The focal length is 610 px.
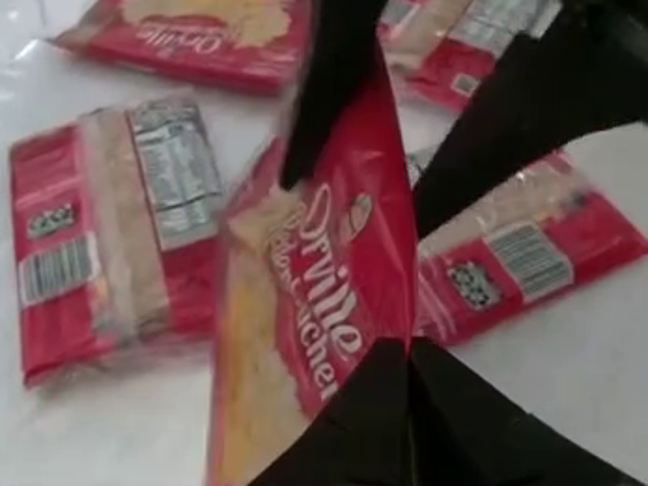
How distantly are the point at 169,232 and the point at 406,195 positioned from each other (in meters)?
0.184

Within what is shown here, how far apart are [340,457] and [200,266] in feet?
0.711

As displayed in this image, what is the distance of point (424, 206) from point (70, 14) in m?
0.361

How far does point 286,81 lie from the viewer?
1.161 feet

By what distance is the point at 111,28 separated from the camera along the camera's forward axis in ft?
1.286

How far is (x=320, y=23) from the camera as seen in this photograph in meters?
0.142

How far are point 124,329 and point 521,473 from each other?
8.74 inches

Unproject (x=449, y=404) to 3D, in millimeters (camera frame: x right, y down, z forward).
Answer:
(16, 21, 77)

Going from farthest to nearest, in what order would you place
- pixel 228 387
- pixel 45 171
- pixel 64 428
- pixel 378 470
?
1. pixel 45 171
2. pixel 64 428
3. pixel 228 387
4. pixel 378 470

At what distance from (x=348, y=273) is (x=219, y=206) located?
0.176 m

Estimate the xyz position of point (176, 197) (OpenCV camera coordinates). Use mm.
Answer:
(-72, -22, 299)

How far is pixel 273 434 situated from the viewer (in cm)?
13.4

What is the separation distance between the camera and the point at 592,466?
0.198ft

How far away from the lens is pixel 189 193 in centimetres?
30.1

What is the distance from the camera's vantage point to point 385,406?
7.6 cm

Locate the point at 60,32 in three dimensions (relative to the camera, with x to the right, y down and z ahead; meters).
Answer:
(-0.176, -0.140, 0.416)

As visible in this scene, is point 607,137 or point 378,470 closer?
point 378,470

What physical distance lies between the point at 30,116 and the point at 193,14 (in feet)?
0.394

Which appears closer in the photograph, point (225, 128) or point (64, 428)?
point (64, 428)

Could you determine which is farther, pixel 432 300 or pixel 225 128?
pixel 225 128

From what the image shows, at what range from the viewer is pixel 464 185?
0.543 ft

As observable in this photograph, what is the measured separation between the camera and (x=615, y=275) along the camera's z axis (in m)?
0.274

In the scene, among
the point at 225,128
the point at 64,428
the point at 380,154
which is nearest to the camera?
the point at 380,154
